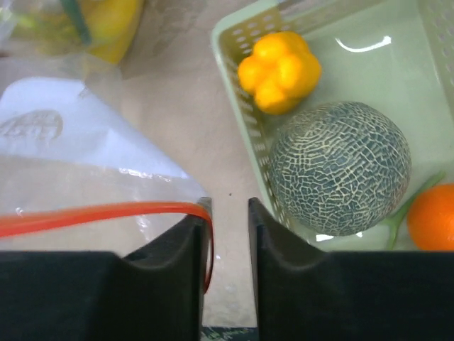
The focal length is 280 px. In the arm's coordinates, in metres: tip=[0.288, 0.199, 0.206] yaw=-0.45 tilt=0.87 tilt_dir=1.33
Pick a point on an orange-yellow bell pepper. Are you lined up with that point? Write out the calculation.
Orange-yellow bell pepper: at (281, 72)
Going straight down, the gripper lands at: (259, 185)
Error right in the image ~ 0.020 m
Error up in the image ~ 0.097 m
Image right, in the arm's axes = (cos(yaw), sin(yaw)) = (cos(-0.45), sin(-0.45)) = (0.900, -0.435)
Image up, in the arm's axes = (-sin(yaw), cos(yaw)) = (0.435, 0.900)
Move = error right * image right + error up * image up = 0.020 * (0.900, -0.435) + 0.097 * (0.435, 0.900) = (0.060, 0.079) m
Goal = tip + move = (0.288, 0.199) + (0.060, 0.079) = (0.348, 0.278) m
Distance to move = sqrt(0.060**2 + 0.079**2) = 0.099 m
Lined up (within 0.02 m)? 0.099 >= 0.02, so no
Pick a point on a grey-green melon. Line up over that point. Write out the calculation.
Grey-green melon: at (341, 159)
Going straight down, the gripper lands at: (259, 185)
Error right in the image ~ 0.065 m
Error up in the image ~ 0.024 m
Image right, in the arm's axes = (cos(yaw), sin(yaw)) = (cos(-0.45), sin(-0.45)) = (0.900, -0.435)
Image up, in the arm's axes = (-sin(yaw), cos(yaw)) = (0.435, 0.900)
Move = error right * image right + error up * image up = 0.065 * (0.900, -0.435) + 0.024 * (0.435, 0.900) = (0.069, -0.007) m
Goal = tip + move = (0.288, 0.199) + (0.069, -0.007) = (0.357, 0.192) m
Distance to move = sqrt(0.069**2 + (-0.007)**2) = 0.069 m
Lined up before the move (within 0.02 m)? 0.069 >= 0.02, so no
